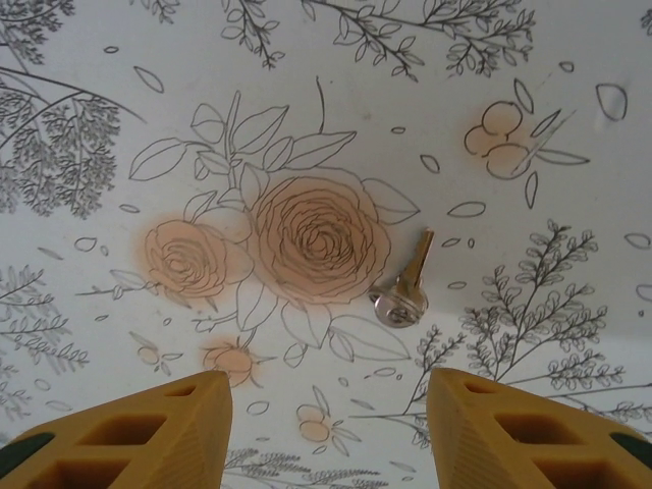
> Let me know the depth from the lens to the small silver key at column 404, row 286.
Close to 10.9 centimetres.
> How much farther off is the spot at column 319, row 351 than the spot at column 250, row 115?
2.6 centimetres behind.
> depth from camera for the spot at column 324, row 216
Approximately 10.7 centimetres.
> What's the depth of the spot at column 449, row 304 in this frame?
11.1 centimetres from the camera.
